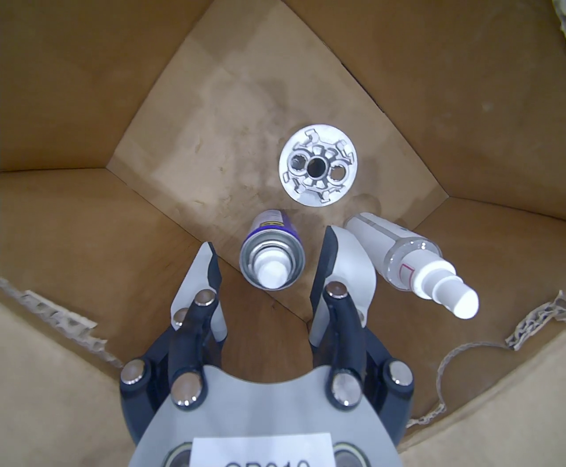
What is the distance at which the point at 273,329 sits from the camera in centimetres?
21.9

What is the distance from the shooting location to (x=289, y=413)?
5.3cm

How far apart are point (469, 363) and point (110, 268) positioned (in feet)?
0.765

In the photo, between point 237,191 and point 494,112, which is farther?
point 237,191

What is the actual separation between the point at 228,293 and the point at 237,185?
10.8 cm

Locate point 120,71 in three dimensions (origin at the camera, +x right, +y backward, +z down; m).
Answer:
(-0.107, -0.143, -0.116)

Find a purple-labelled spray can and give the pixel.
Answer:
(273, 258)

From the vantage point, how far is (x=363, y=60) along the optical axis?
0.511 feet

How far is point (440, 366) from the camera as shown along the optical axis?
13.2 centimetres

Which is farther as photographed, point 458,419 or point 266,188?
point 266,188

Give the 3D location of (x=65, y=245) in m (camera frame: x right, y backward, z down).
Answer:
(-0.123, -0.125, 0.006)

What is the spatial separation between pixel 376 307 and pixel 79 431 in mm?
230

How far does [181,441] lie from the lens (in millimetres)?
48

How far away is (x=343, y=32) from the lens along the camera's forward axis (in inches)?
5.69

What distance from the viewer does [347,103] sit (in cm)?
19.4

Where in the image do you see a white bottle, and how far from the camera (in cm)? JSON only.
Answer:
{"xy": [400, 258], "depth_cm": 14.3}

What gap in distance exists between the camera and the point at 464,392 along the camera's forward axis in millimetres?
114

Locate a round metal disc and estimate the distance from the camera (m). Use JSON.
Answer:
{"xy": [317, 166], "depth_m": 0.170}

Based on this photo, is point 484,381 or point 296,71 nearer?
point 484,381

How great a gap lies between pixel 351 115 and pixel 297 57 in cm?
7.1
